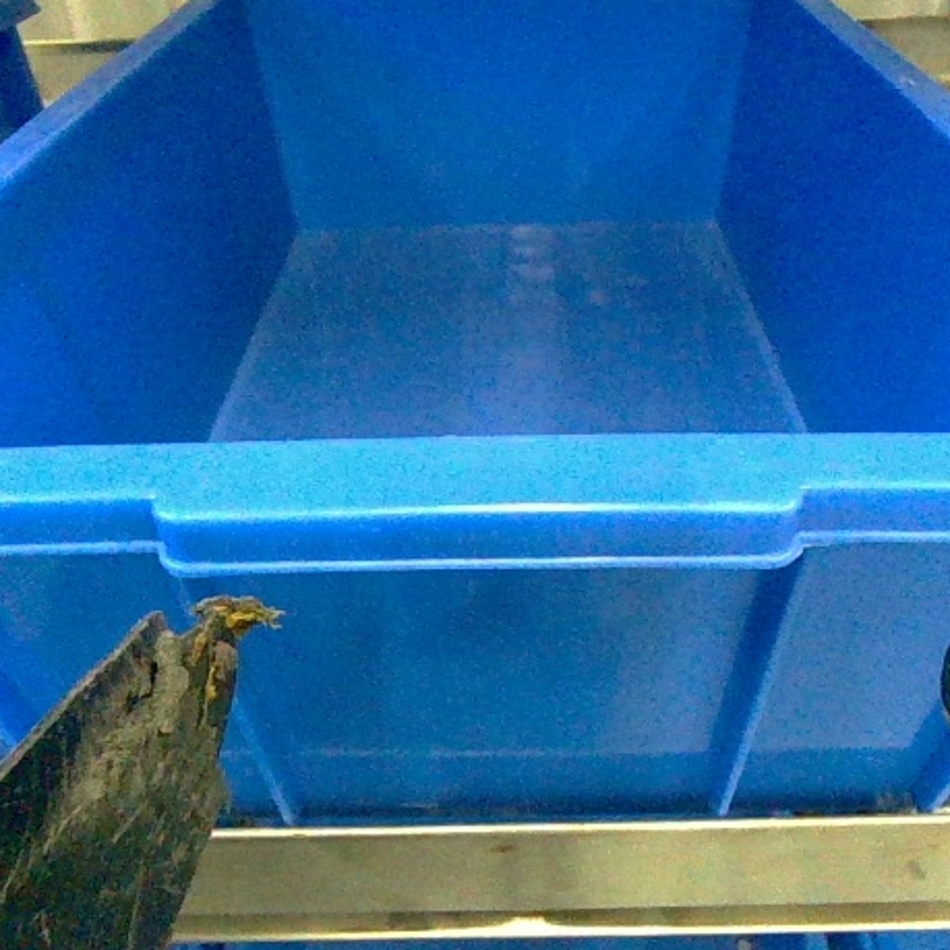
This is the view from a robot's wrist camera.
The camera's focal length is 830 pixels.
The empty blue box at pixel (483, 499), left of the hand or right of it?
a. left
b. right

a

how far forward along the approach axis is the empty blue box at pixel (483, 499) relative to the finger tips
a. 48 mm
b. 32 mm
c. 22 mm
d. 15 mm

a

